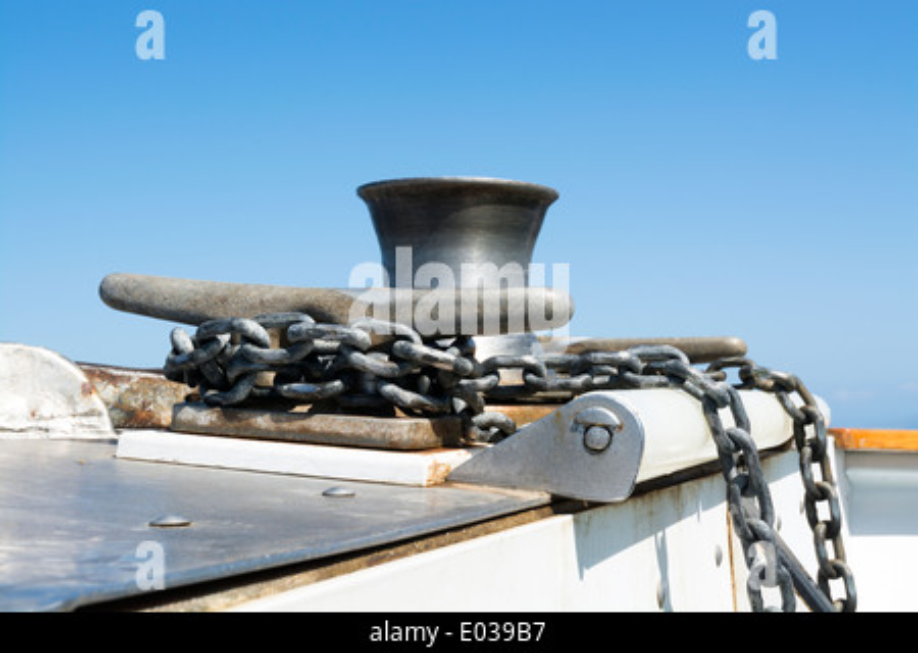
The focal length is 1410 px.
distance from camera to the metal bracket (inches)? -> 39.0
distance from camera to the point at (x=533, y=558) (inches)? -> 36.5
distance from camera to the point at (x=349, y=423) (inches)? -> 44.5
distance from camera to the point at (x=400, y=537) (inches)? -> 33.7
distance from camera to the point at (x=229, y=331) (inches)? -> 45.2
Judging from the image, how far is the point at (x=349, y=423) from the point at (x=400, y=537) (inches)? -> 11.2
